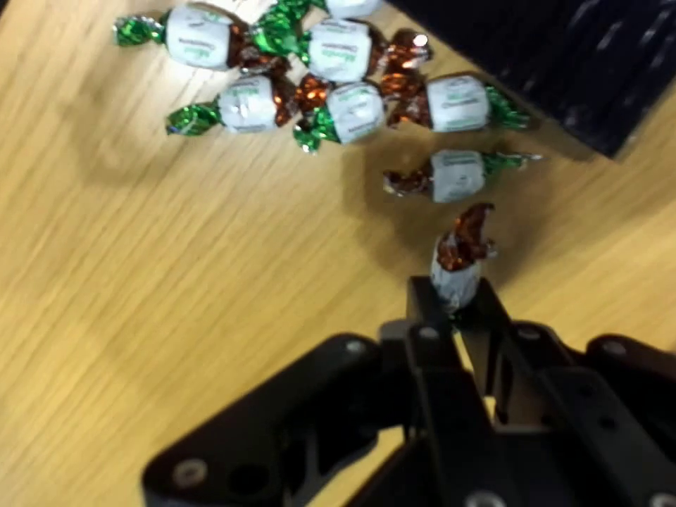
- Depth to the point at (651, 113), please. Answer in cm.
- 21.1 cm
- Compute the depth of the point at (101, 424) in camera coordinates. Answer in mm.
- 292 mm
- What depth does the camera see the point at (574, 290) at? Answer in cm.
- 25.1 cm
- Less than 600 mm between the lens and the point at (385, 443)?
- yes
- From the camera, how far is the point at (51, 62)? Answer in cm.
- 20.4 cm
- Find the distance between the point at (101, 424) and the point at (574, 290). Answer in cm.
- 26.3 cm
